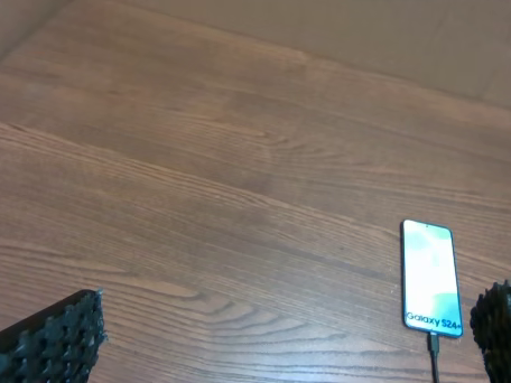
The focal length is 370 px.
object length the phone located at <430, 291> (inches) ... 6
